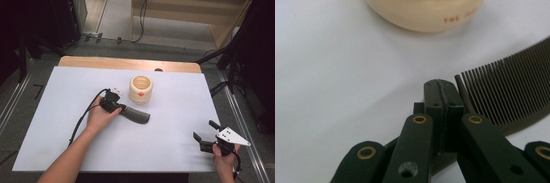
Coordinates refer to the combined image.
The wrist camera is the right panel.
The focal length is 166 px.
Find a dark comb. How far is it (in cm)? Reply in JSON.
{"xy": [522, 91], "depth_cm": 10.8}
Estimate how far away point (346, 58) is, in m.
0.12
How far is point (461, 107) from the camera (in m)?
0.08
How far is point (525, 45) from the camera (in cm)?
15.1
